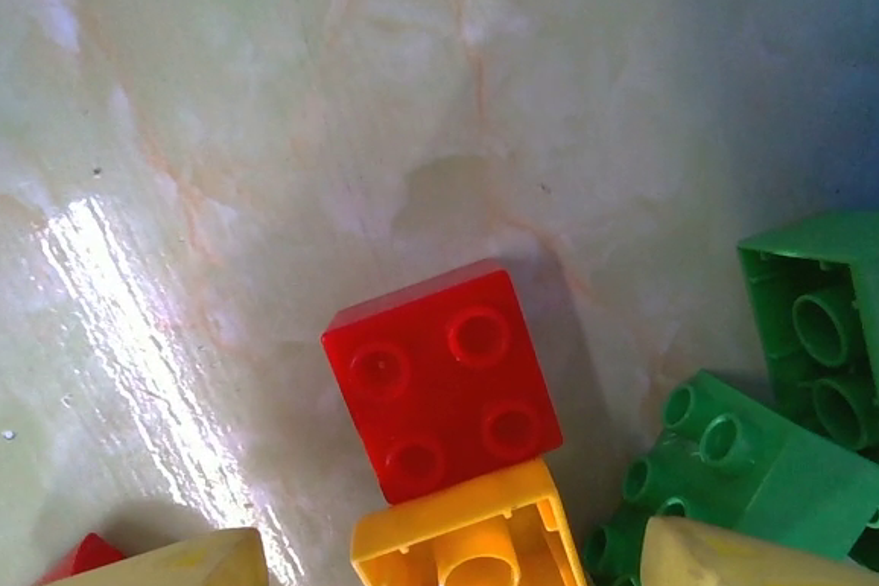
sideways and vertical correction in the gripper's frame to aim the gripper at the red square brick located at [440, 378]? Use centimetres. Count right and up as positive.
[-0.2, 2.5]
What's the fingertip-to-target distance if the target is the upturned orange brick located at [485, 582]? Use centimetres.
0.9
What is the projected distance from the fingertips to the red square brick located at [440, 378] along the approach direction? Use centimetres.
1.1
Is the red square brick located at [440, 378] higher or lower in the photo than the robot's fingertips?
Higher
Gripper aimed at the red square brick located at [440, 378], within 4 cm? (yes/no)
Yes
